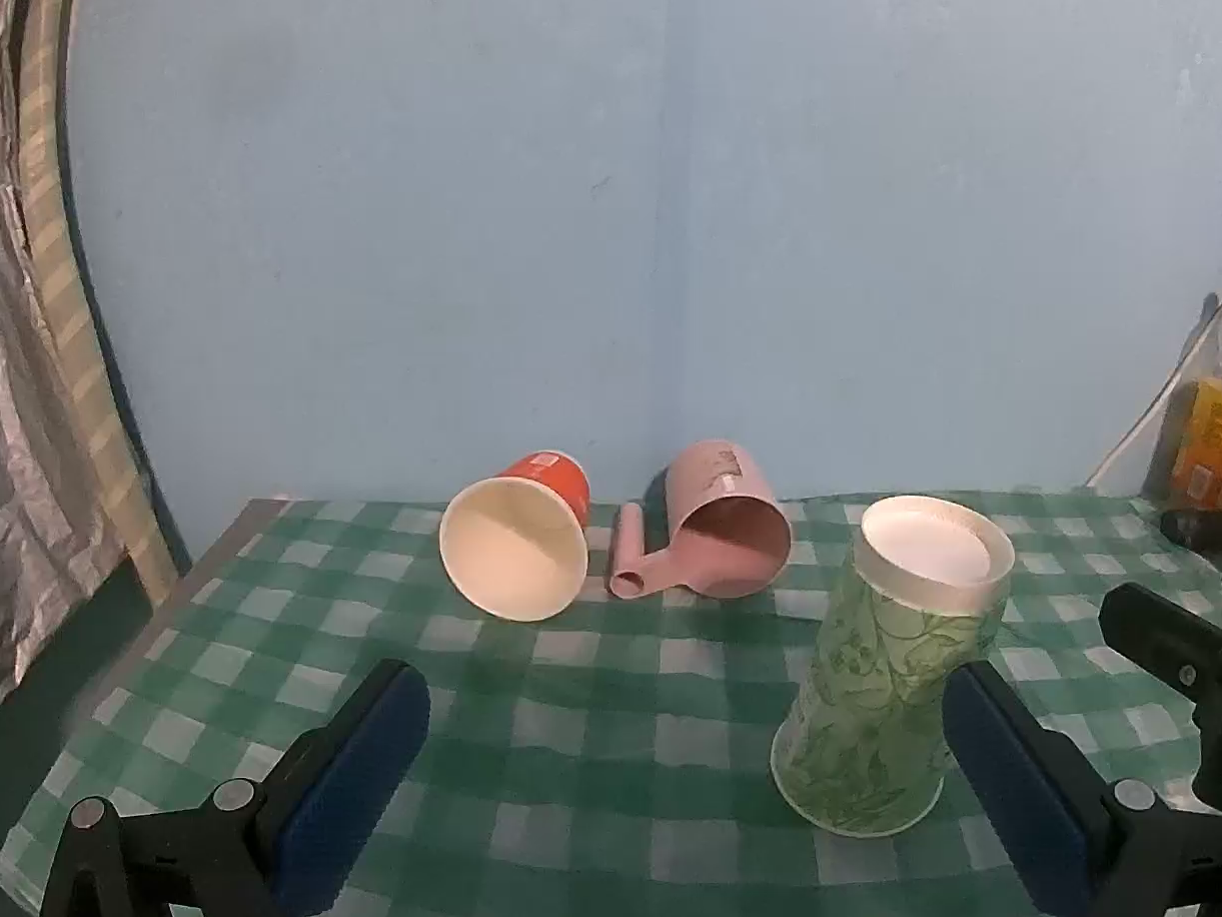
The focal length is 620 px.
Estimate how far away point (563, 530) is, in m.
0.351
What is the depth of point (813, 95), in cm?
36.0
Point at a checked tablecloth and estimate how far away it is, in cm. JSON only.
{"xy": [587, 770], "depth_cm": 26.0}
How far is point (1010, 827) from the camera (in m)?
0.074
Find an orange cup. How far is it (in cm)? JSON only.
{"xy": [517, 532], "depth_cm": 37.2}
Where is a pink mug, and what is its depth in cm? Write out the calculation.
Pixel: (723, 532)
Endpoints: (700, 442), (700, 596)
Apparent span = 596 − 442 = 154 px
Physical span ≈ 10.4 cm
Distance from the camera = focal length × physical span ÷ apparent span = 620 × 10.4 ÷ 154 = 41.9 cm
